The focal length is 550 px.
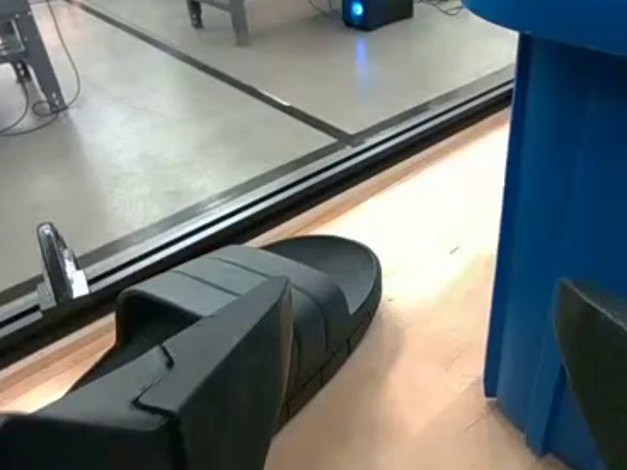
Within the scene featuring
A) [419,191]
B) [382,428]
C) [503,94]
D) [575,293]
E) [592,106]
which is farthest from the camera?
[503,94]

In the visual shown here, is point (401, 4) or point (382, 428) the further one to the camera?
point (401, 4)

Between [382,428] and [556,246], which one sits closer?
[556,246]

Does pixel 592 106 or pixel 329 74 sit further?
pixel 329 74

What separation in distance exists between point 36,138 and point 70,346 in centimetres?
265.1

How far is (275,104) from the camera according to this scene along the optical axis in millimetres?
2777

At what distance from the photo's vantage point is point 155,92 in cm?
302.2

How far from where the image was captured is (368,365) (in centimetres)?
29.2

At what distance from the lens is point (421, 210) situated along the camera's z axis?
15.71 inches

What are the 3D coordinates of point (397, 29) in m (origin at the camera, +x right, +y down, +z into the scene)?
(0.567, -1.369, 3.580)

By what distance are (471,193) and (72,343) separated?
28.0cm

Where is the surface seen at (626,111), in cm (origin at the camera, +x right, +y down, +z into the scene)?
(8.0, -3.2, 13.0)

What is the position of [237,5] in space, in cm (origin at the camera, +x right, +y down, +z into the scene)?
(-45.6, -141.1, 341.4)

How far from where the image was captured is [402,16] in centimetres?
369.0

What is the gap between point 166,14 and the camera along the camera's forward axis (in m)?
4.202

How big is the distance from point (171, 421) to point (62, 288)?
29.9 centimetres

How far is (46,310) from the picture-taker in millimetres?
326

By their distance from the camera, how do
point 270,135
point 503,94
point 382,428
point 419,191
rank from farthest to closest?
point 270,135
point 503,94
point 419,191
point 382,428

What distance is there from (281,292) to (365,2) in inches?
147.68

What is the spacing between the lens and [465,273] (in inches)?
13.39

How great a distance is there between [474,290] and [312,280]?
4.22 inches

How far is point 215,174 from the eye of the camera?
2.282 meters
